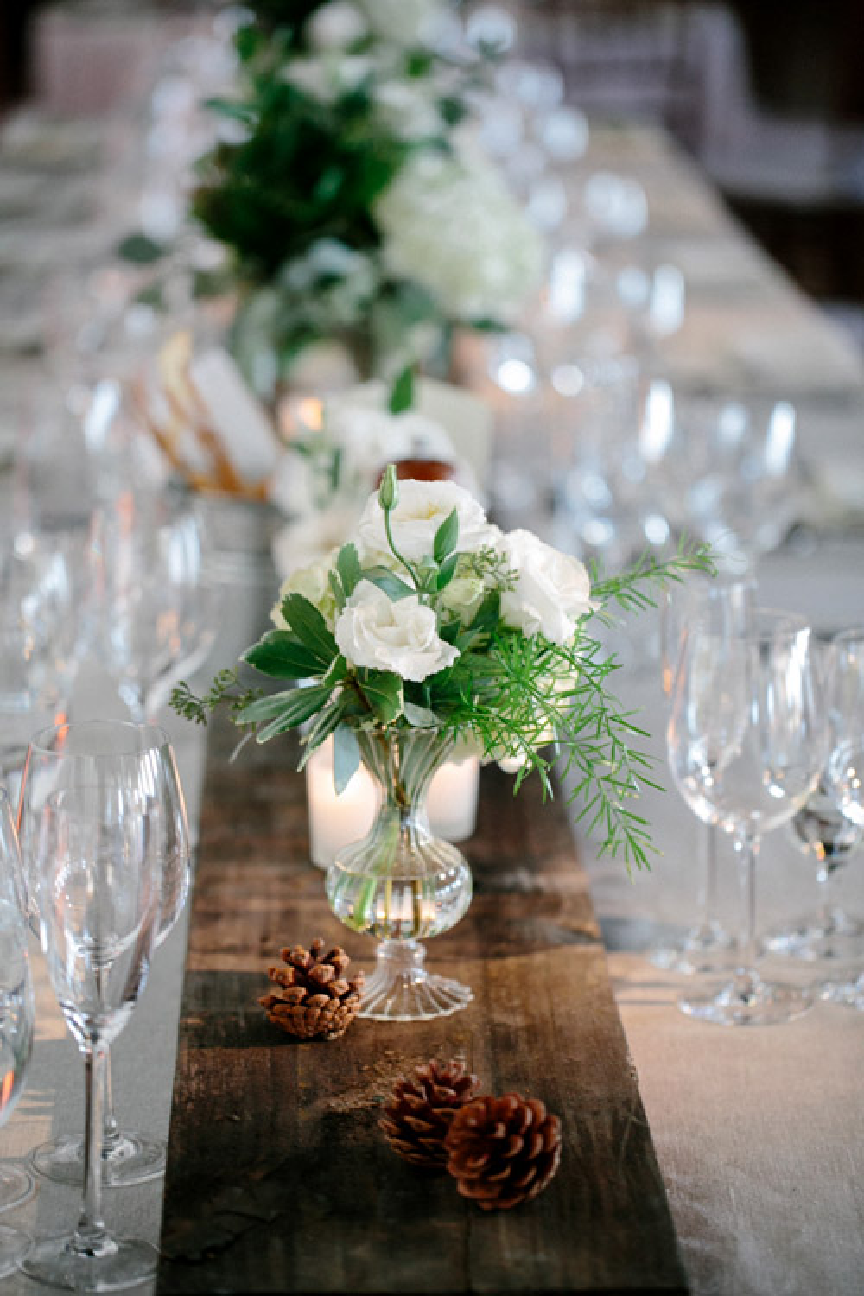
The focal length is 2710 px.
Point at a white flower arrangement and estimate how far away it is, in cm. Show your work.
Location: (453, 652)
Edge pixels: (277, 610), (629, 719)
Apparent size = sqrt((629 - 277)**2 + (719 - 610)**2) = 368 px
True size ~ 17.9 cm
Depth = focal length * true size / apparent size = 2710 * 17.9 / 368 = 131.8 cm
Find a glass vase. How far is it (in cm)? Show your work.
Location: (403, 878)
Edge pixels: (400, 730), (406, 1020)
Apparent size = sqrt((406 - 400)**2 + (1020 - 730)**2) = 290 px
True size ~ 14.7 cm
Depth = focal length * true size / apparent size = 2710 * 14.7 / 290 = 137.4 cm
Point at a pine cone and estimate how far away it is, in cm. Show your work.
Location: (503, 1149)
Edge pixels: (458, 1189), (546, 1113)
Apparent size = sqrt((546 - 458)**2 + (1189 - 1113)**2) = 116 px
True size ~ 5.1 cm
Depth = focal length * true size / apparent size = 2710 * 5.1 / 116 = 119.1 cm
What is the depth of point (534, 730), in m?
1.302
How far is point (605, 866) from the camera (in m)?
1.679
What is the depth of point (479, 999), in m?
1.388
